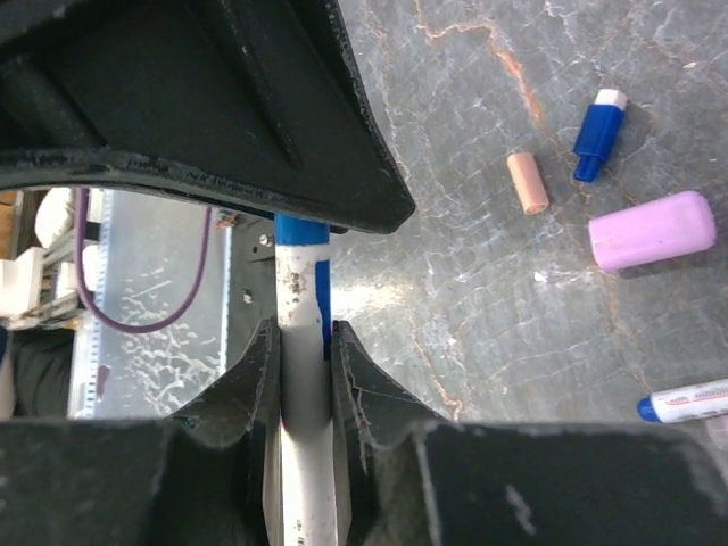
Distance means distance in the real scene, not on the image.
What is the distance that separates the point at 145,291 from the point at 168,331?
0.307 feet

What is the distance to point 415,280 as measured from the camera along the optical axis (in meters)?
0.302

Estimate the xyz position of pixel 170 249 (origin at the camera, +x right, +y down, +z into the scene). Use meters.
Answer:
(-0.223, -0.027, 0.545)

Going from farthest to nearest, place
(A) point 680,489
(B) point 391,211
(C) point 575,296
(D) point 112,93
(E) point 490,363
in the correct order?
(E) point 490,363 → (C) point 575,296 → (B) point 391,211 → (D) point 112,93 → (A) point 680,489

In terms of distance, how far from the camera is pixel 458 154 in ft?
0.961

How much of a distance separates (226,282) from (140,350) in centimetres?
20.3

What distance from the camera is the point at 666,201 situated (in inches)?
7.94

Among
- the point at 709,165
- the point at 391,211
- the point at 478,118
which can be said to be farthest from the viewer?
the point at 478,118

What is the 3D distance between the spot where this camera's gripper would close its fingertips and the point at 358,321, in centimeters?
18.2

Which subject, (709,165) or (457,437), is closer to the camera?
(457,437)

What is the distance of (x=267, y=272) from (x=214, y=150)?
0.308 meters

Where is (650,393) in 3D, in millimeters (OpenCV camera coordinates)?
(116, 49, 212)

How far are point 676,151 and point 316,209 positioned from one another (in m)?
0.178

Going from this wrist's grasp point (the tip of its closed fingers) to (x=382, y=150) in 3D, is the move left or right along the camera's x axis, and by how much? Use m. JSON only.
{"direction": "right", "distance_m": 0.021}

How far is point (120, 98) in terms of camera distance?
83 millimetres

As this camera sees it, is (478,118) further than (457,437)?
Yes

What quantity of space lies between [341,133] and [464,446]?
95 mm

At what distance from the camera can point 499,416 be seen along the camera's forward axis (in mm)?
254

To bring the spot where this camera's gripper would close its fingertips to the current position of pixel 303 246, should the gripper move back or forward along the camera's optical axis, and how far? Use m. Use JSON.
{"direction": "back", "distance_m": 0.021}

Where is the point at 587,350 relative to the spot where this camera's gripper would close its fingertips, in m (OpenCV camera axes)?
(0.116, 0.018, 0.082)

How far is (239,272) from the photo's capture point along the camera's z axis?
0.431m

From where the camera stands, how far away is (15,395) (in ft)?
2.896

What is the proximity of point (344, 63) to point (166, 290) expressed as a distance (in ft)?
1.587

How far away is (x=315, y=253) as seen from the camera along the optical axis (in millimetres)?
128

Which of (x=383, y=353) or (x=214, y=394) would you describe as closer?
(x=214, y=394)

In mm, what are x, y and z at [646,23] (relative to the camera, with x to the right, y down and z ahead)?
(126, -112, 233)

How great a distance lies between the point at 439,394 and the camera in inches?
11.01
